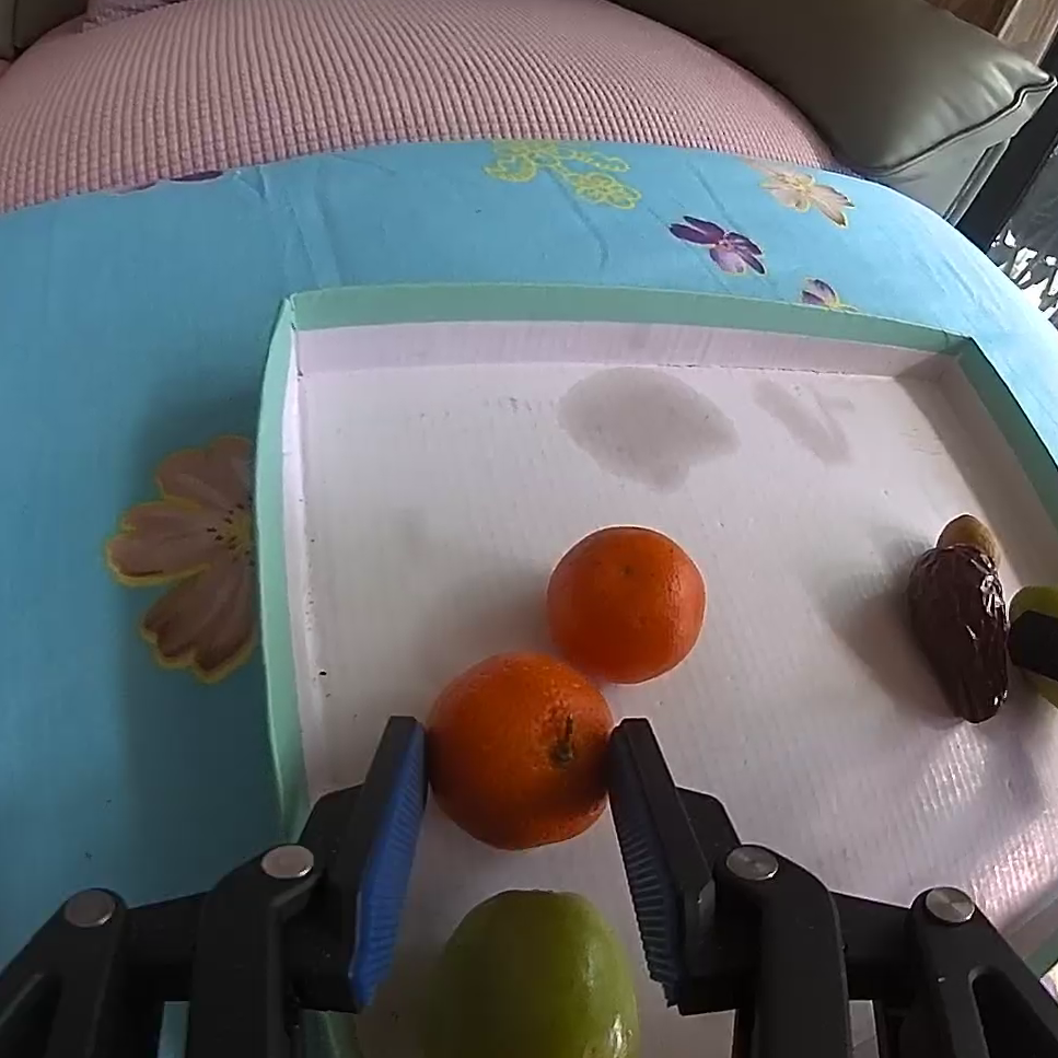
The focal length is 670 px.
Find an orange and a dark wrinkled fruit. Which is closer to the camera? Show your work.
Orange: at (518, 729), depth: about 11.6 cm
Dark wrinkled fruit: at (955, 585), depth: about 16.5 cm
Comparison: 11.6 < 16.5
Answer: orange
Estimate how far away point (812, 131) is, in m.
0.457
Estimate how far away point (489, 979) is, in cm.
9.5
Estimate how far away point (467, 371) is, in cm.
20.6
